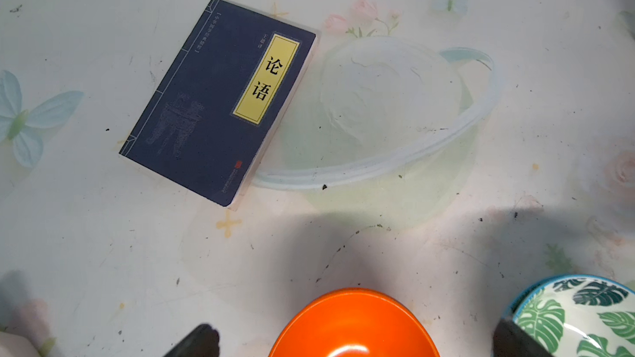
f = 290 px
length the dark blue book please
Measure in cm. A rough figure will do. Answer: 18 cm
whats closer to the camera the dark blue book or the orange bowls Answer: The orange bowls
